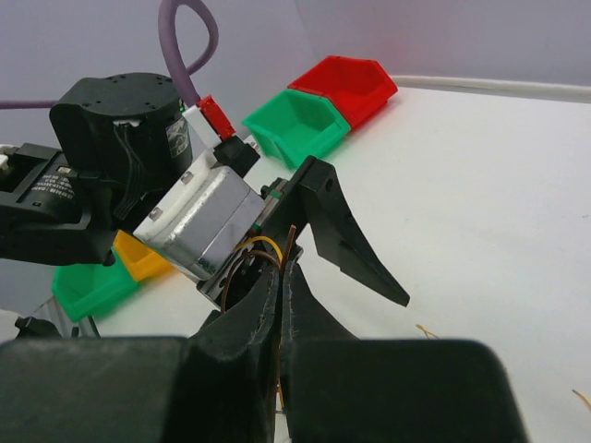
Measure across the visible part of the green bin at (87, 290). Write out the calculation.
Actual span ≈ 11.7 cm
Edge pixels: (56, 297), (130, 277)
Span in pixels = √((130 − 56)² + (297 − 277)²) = 77 px
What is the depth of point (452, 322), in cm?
36.6
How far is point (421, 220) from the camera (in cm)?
47.0
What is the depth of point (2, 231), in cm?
23.6
